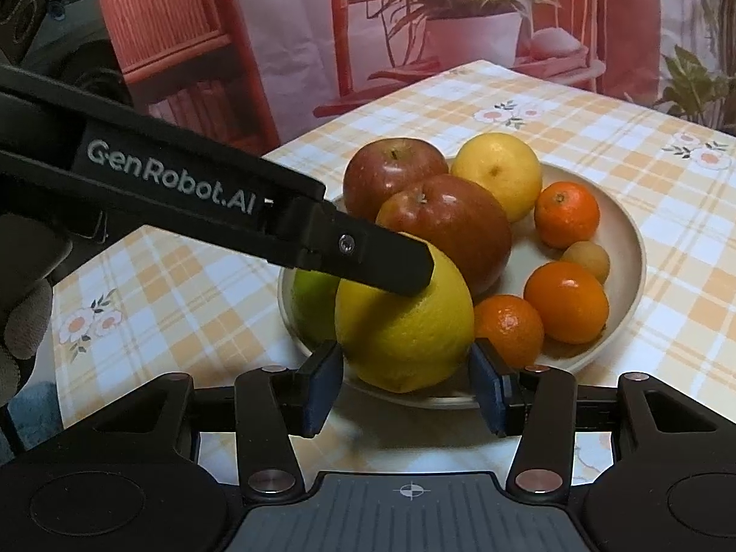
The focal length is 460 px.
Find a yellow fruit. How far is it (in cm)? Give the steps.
Location: (499, 160)
Endpoints: (468, 141), (537, 198)
Apparent span = sqrt((537 - 468)^2 + (198 - 141)^2) = 89 px
Physical span ≈ 5.2 cm
Depth = focal length * physical span / apparent span = 460 * 5.2 / 89 = 26.9 cm
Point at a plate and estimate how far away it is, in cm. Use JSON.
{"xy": [617, 235], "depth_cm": 23.6}
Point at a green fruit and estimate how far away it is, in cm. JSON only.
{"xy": [313, 289], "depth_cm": 20.2}
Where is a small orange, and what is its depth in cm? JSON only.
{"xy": [506, 320], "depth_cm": 18.1}
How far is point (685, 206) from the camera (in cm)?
27.7
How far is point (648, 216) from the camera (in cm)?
27.6
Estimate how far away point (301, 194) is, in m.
0.091
